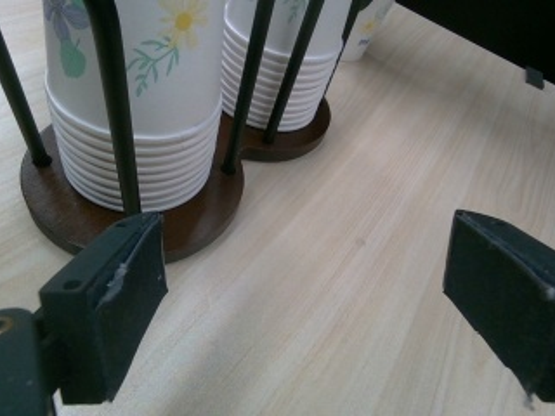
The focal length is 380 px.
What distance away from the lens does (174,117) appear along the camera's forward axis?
0.141 m

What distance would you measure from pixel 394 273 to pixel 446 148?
0.477ft

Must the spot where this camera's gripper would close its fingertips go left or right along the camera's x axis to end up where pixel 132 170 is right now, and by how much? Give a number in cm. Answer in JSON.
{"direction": "left", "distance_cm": 5.6}

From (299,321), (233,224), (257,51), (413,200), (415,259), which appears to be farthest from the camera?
(413,200)

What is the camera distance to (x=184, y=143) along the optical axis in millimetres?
153

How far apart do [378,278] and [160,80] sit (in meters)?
0.145

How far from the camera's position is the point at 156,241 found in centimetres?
9.2

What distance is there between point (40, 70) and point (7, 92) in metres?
0.111

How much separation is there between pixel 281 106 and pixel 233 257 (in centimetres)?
8.7

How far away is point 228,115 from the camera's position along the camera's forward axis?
0.235 meters

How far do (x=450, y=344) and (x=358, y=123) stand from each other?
170 mm

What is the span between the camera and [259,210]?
0.209 metres

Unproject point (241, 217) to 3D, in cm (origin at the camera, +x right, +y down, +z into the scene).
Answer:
(-1.9, 0.5, 20.3)

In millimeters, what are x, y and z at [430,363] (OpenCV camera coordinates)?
(73, 74, 179)

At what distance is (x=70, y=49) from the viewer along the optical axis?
12.1 cm

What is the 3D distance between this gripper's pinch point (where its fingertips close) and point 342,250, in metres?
0.100

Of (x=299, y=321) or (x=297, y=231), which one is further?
(x=297, y=231)

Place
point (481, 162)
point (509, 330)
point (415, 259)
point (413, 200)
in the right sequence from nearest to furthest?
point (509, 330) < point (415, 259) < point (413, 200) < point (481, 162)

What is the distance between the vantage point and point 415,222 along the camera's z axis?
0.238 m

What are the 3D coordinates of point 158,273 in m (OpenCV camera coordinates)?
(-0.030, 0.016, 0.094)

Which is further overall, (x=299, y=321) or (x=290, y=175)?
(x=290, y=175)

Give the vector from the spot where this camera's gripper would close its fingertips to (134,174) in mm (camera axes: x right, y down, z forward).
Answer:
(-56, -19, 14)

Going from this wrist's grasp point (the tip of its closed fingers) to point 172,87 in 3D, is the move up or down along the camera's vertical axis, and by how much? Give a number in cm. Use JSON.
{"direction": "up", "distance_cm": 5.0}

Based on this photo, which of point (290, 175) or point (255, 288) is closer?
point (255, 288)

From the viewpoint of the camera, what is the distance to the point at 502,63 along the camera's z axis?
1.496 feet

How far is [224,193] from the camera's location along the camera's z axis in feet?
0.644

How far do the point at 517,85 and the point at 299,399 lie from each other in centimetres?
43.4
